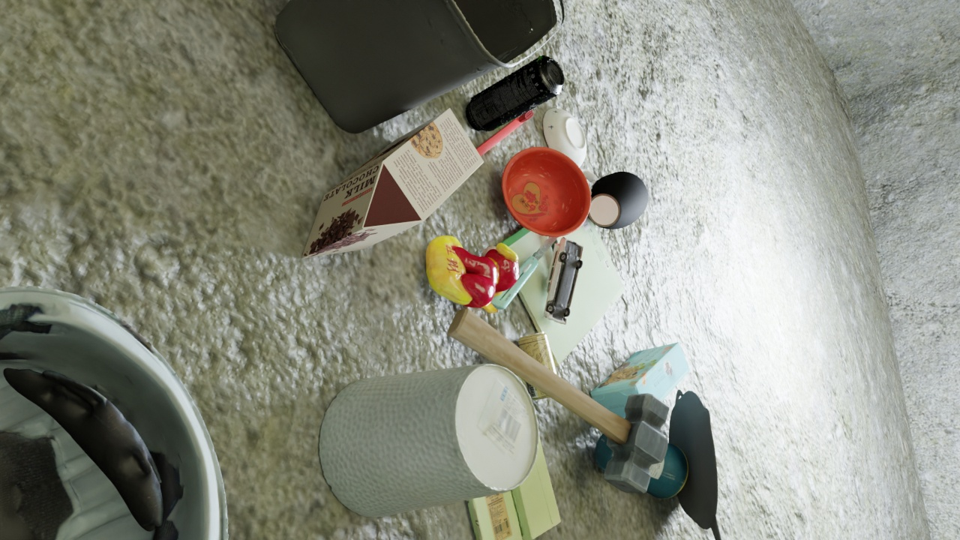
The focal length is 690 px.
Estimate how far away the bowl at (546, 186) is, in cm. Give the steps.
Opposite edges: (546, 147), (546, 236)
Actual size ≈ 12.1 cm
Size in the image = 236 - 147 = 89 px
Depth = focal length × actual size / size in the image = 690 × 12.1 / 89 = 93.8 cm
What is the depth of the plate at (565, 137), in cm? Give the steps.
Opposite edges: (548, 109), (580, 166)
Actual size ≈ 10.3 cm
Size in the image = √((580 - 548)² + (166 - 109)²) = 65 px
Depth = focal length × actual size / size in the image = 690 × 10.3 / 65 = 109.3 cm
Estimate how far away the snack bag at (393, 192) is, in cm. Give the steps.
Opposite edges: (303, 256), (471, 139)
Actual size ≈ 21.0 cm
Size in the image = √((471 - 303)² + (256 - 139)²) = 205 px
Depth = focal length × actual size / size in the image = 690 × 21.0 / 205 = 70.7 cm
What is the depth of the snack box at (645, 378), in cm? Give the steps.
Opposite edges: (609, 410), (681, 346)
Actual size ≈ 14.0 cm
Size in the image = √((681 - 609)² + (410 - 346)²) = 96 px
Depth = focal length × actual size / size in the image = 690 × 14.0 / 96 = 100.6 cm
